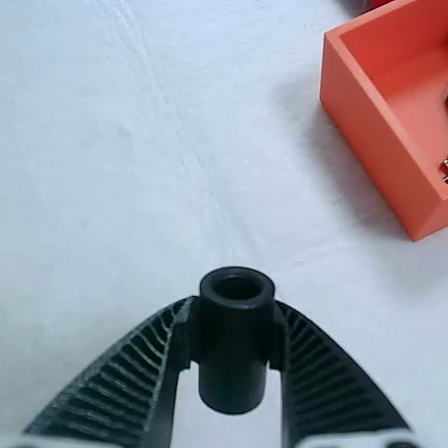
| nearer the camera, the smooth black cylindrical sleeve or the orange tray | the smooth black cylindrical sleeve |
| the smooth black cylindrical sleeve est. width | 2.0cm |
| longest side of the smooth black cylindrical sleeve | 4.3cm |
